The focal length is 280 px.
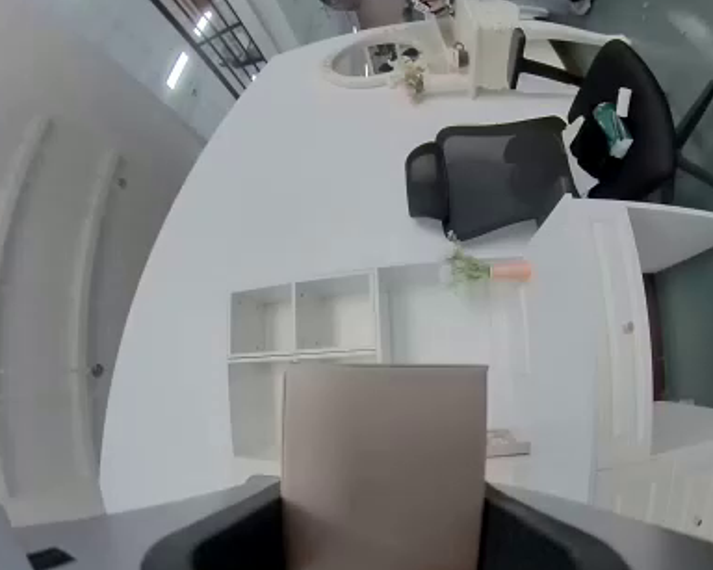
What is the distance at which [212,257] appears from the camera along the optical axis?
1.596 metres

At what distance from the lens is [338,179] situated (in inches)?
58.01

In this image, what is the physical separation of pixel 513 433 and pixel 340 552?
1.145 meters

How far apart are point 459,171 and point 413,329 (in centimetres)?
72.3

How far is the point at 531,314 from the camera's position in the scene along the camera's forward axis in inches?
32.31

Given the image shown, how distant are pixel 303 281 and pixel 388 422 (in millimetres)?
1046

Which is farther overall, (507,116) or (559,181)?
(507,116)

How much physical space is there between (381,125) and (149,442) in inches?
93.75

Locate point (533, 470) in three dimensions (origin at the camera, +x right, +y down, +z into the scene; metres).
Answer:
(0.602, 0.608, 0.695)

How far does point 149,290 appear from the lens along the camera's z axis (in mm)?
1737

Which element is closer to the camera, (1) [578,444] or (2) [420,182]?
(1) [578,444]

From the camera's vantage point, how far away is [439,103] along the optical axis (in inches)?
57.46

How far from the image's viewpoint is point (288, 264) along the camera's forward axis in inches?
55.67

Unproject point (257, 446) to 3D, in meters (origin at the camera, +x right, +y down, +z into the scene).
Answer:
(-0.479, 0.719, 1.125)

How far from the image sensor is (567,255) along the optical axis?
0.586m

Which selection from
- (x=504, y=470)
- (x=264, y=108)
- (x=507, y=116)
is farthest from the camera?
(x=264, y=108)

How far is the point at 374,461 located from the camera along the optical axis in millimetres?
65

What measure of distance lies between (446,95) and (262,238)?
128.5 cm

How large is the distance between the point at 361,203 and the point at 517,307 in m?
0.866

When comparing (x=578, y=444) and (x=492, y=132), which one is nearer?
(x=578, y=444)

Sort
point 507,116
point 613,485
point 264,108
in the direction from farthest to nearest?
point 264,108 → point 507,116 → point 613,485

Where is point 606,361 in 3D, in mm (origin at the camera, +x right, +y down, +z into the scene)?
(530, 136, 446)

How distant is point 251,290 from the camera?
1.171m
